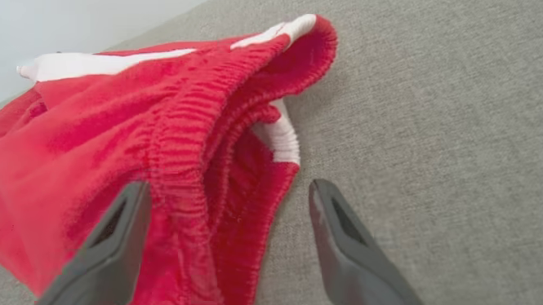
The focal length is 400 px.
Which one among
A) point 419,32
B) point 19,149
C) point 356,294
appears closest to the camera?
point 356,294

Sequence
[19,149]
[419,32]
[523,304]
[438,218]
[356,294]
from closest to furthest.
[356,294]
[523,304]
[438,218]
[19,149]
[419,32]

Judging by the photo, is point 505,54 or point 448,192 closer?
point 448,192

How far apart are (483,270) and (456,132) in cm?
4.7

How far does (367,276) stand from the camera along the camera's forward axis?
80 millimetres

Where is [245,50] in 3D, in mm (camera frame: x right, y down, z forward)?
(-9, -35, 139)

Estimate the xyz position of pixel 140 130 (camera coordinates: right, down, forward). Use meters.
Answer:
(-0.042, -0.007, 0.123)

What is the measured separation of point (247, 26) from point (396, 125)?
0.131m

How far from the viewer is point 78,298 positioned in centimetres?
6.8

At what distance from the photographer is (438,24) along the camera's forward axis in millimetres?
175

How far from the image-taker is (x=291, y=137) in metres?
0.155

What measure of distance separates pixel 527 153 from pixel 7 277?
0.219 metres

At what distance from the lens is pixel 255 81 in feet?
0.481

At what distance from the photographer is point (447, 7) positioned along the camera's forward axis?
0.589 feet

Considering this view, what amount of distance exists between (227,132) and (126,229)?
59mm

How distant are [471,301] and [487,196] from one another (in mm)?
31

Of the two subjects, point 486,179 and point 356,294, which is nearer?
point 356,294

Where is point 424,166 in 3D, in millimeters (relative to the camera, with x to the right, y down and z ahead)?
(50, 5, 135)

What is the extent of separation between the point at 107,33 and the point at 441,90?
46.8cm

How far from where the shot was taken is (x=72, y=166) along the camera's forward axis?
0.442ft

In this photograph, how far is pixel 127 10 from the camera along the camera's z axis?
1.583 ft

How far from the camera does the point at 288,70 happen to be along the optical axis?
0.156 meters

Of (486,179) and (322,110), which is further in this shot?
(322,110)
